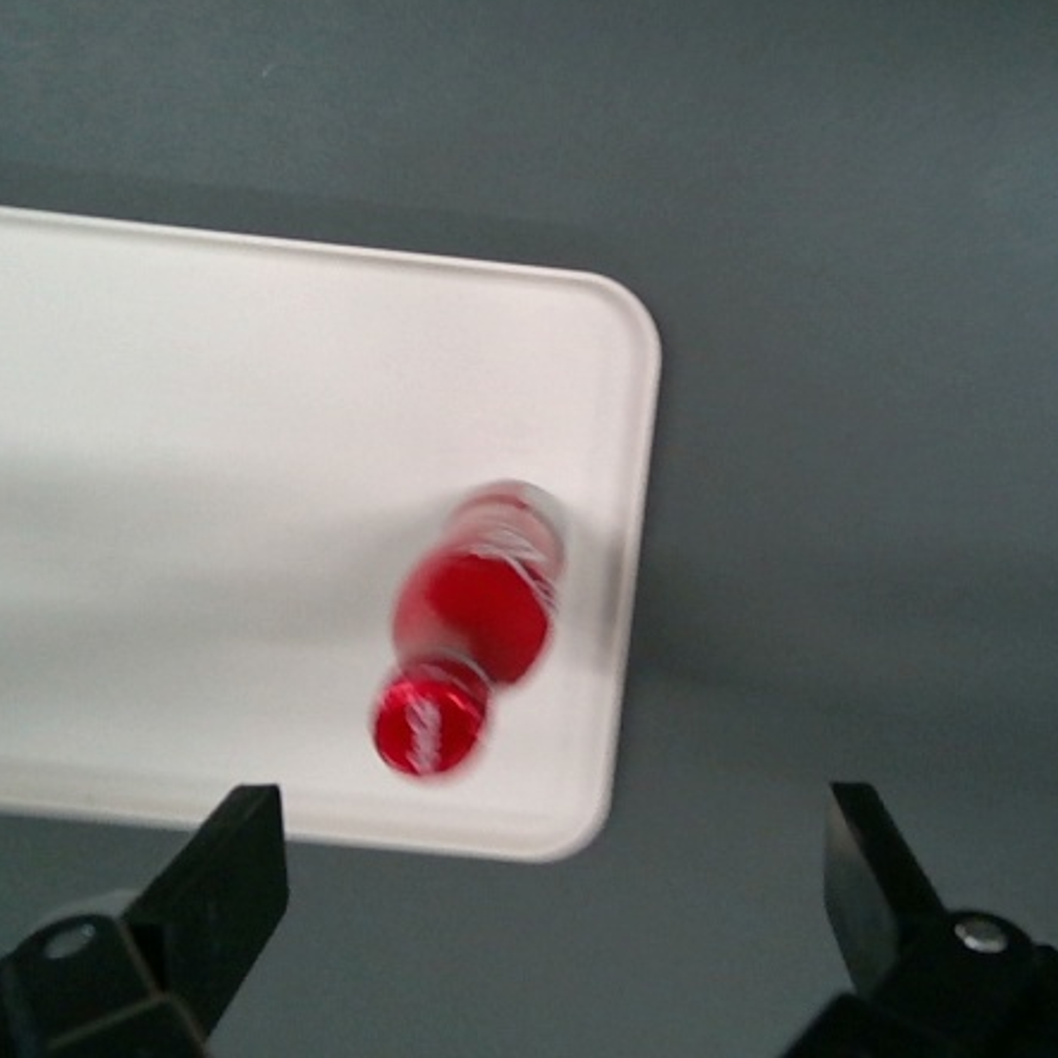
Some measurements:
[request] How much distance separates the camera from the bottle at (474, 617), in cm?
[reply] 28 centimeters.
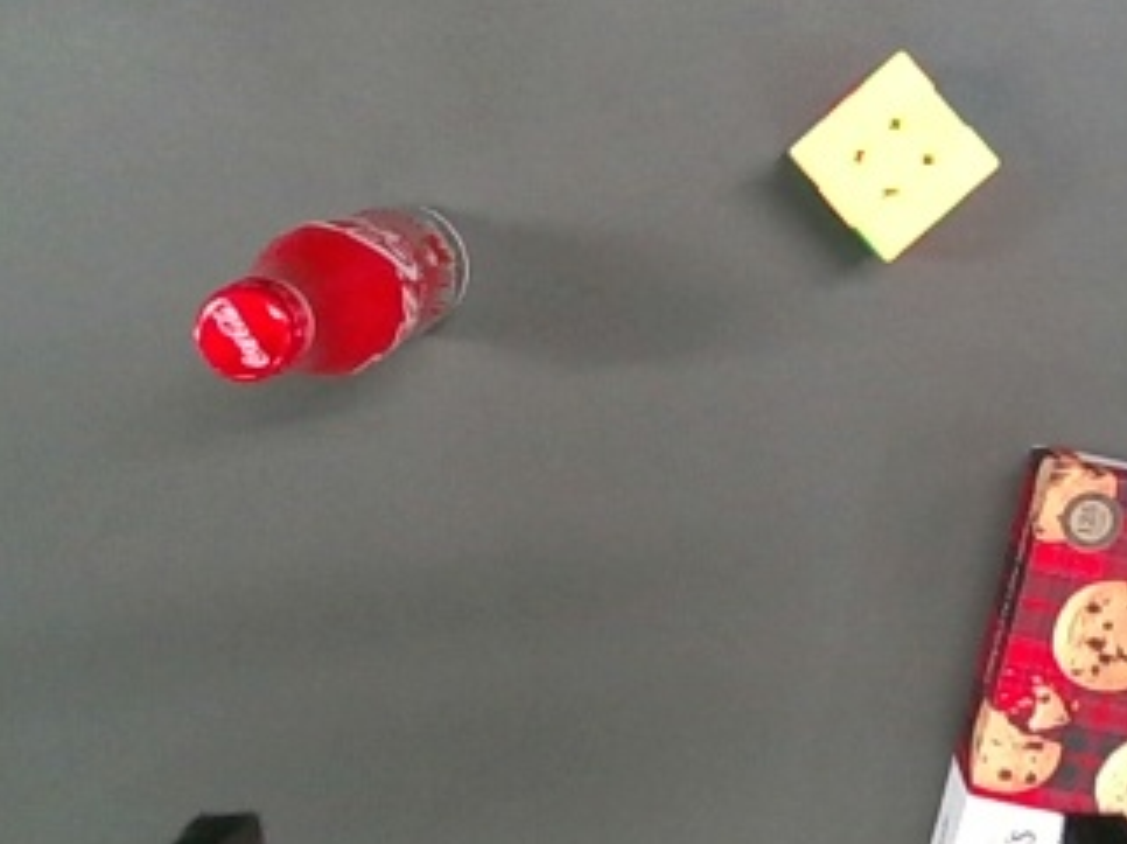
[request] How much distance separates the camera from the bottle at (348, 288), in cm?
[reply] 43 centimeters.
